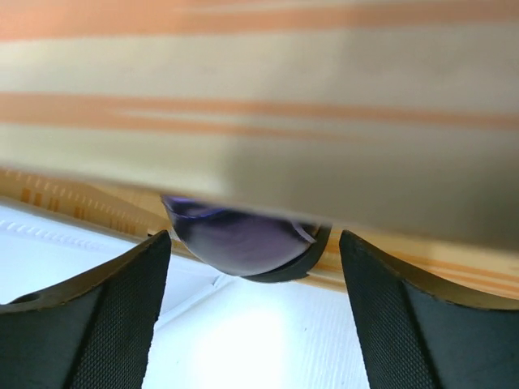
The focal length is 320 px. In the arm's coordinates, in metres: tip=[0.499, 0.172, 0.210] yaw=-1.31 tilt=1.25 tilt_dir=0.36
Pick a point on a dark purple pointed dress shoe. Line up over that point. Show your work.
Dark purple pointed dress shoe: at (219, 235)
Where the gripper would land: (254, 239)
Offset right in the image ≈ -0.007 m
Offset up in the image ≈ -0.003 m
Image right, in the arm's axes = (cos(yaw), sin(yaw)) = (cos(-1.31), sin(-1.31)) = (0.258, -0.966)
Image up, in the arm's axes = (-sin(yaw), cos(yaw)) = (0.966, 0.258)
Move = offset right × image right + offset up × image up = -0.007 × (0.258, -0.966) + (-0.003) × (0.966, 0.258) = (-0.005, 0.006) m
New position = tip + move = (0.499, 0.172) + (-0.005, 0.006) = (0.494, 0.178) m
Distance to move = √((-0.005)² + 0.006²) = 0.008 m
Lined up to begin with (within 0.02 m)? 0.008 < 0.02, so yes
